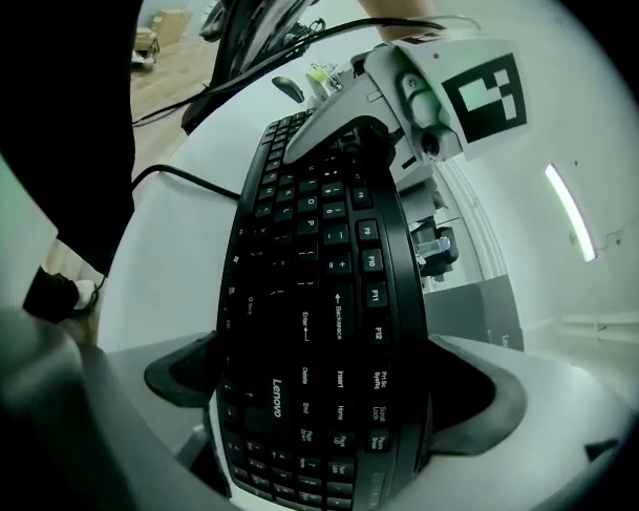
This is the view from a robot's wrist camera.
<question>Distance of the surface at (331, 242) from the lens?</question>
<answer>Around 10.5 cm.</answer>
<question>What's the depth of the surface at (229, 260) in this frame?</question>
<answer>Around 11.7 cm.</answer>
<question>Estimate the distance from the camera to the surface at (194, 329).</question>
<answer>Around 9.0 cm.</answer>
<question>Which has the larger distance to the camera, the surface at (233, 187) or the surface at (183, 306)?</question>
<answer>The surface at (233, 187).</answer>
